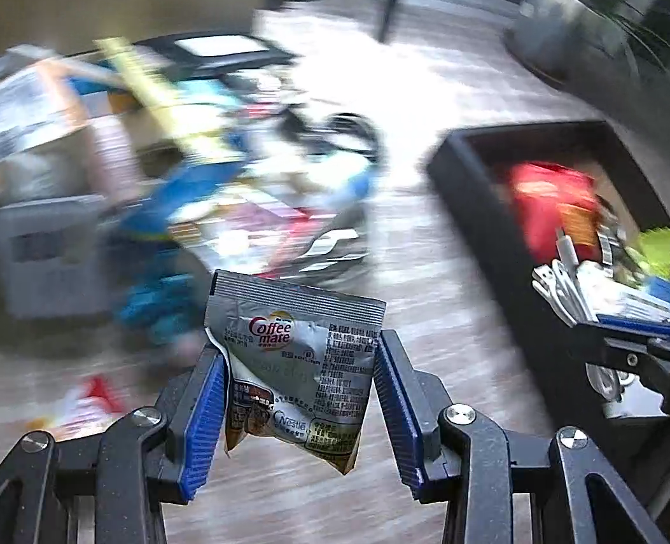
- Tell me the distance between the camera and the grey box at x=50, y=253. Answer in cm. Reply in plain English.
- Its depth is about 16.8 cm.
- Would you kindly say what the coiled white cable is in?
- The black box
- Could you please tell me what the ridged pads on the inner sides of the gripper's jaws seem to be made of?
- They seem to be made of blue rubber or a similar flexible plastic.
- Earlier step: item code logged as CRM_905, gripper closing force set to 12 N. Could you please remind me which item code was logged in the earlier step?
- The item code logged was CRM_905.
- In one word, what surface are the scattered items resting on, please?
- Wood
